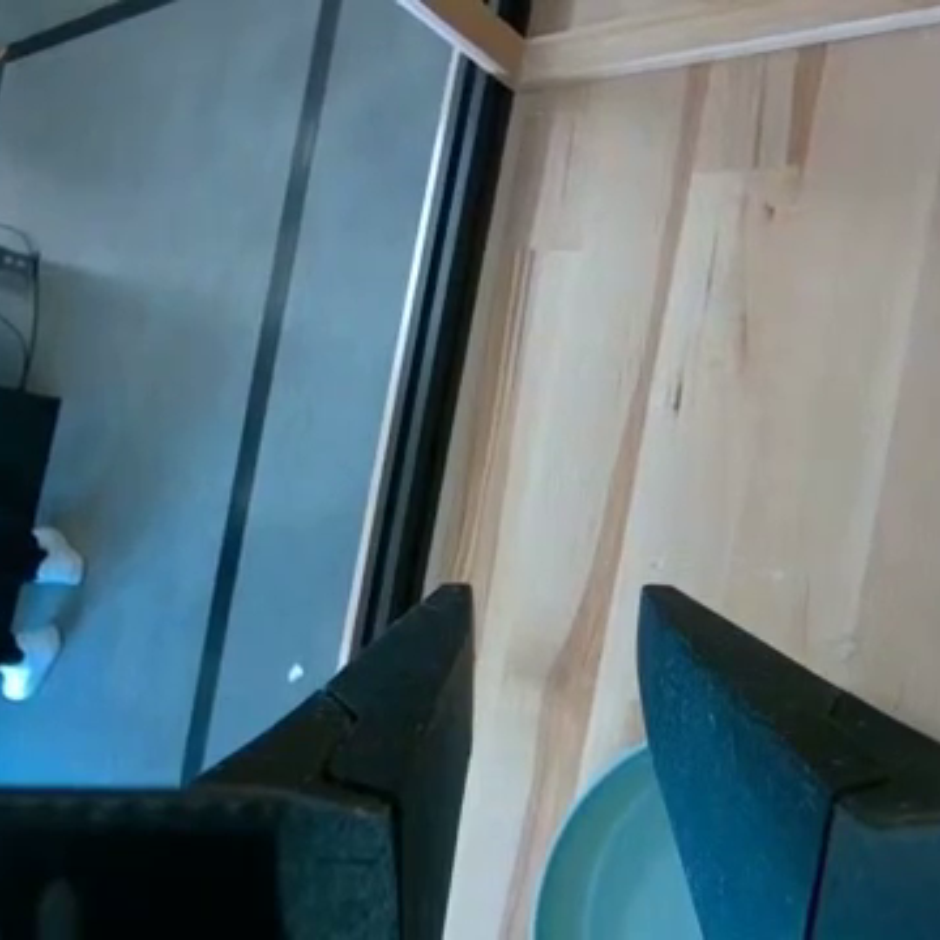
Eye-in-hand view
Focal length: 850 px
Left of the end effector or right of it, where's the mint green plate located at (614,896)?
right
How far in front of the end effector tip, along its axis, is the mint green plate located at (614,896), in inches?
5.5 in
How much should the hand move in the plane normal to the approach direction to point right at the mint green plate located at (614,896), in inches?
right by 1.4 in, down by 7.6 in
